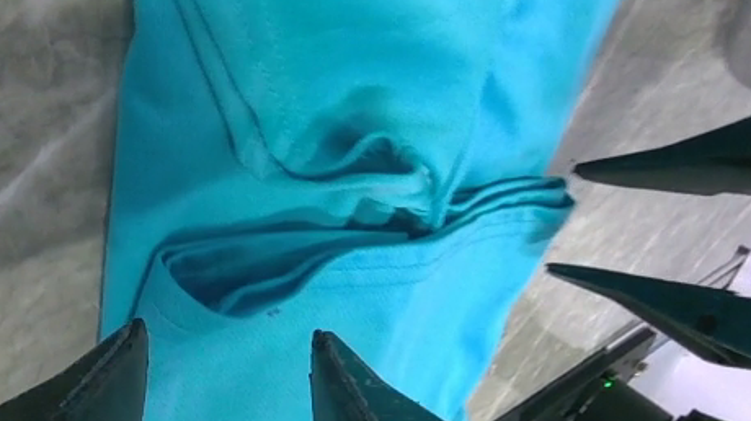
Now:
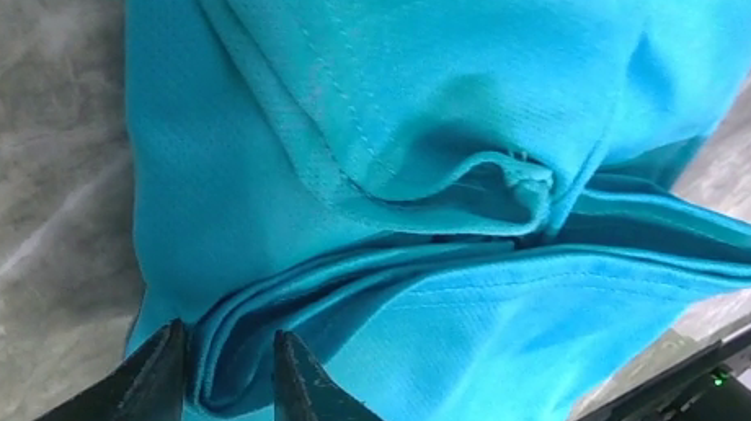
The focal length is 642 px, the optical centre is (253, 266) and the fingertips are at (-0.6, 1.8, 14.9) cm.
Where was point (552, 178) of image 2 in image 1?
[430, 176]
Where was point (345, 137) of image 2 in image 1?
[273, 127]
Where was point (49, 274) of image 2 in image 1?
[22, 224]
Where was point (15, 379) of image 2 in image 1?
out of view
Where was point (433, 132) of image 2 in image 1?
[339, 130]
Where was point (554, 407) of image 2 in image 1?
[449, 401]
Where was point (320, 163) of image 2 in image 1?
[255, 147]
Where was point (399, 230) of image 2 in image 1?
[315, 206]
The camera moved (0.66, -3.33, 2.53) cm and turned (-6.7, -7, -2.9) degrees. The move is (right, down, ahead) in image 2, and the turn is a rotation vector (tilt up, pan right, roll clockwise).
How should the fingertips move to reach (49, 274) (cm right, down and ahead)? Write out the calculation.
Match in image 1: (22, 224)
Lens distortion: small
Without the rotation = (22, 224) rotated by (6.7, 7, 2.9) degrees = (109, 141)
Parallax in y = 141 - 274 = -133 px
Pixels from centre = 141 - 266 = -125 px
Depth = (focal length * move down - pixels from centre * move ahead) / parallax = (642 * (-3.33) - (-125) * 2.53) / (-133) = (-2137.86 - (-316.25)) / (-133) = -1821.61 / (-133) = 13.7 cm
Right of the camera = (x - centre x) * depth / focal length = (49 - 253) * 13.7 / 642 = -4.4 cm
Down from the camera = (y - centre y) * depth / focal length = (274 - 266) * 13.7 / 642 = 0.2 cm
From the fingertips = (right, down, depth) - fingertips = (-4.4, 0.2, 13.7) - (-0.6, 1.8, 14.9) = (-3.8, -1.6, -1.2) cm
Between the fingers? no
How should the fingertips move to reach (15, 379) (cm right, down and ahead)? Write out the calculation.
Match in image 1: out of view, so can't triangulate
Estimated depth: about 15.1 cm
Right of the camera = (x - centre x) * depth / focal length = (15 - 253) * 15.1 / 642 = -5.6 cm
Down from the camera = (y - centre y) * depth / focal length = (379 - 266) * 15.1 / 642 = 2.7 cm
From the fingertips = (right, down, depth) - fingertips = (-5.6, 2.7, 15.1) - (-0.6, 1.8, 14.9) = (-5.0, 0.9, 0.2) cm
Between the fingers? no
